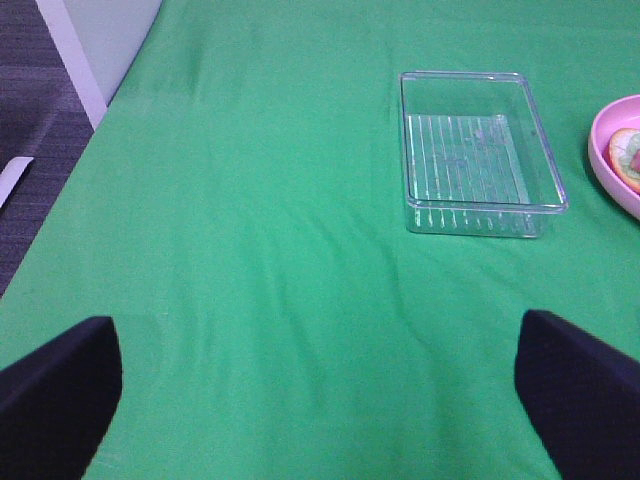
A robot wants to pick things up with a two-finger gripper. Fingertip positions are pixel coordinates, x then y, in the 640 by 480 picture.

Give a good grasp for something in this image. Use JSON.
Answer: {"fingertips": [[509, 170], [563, 171]]}

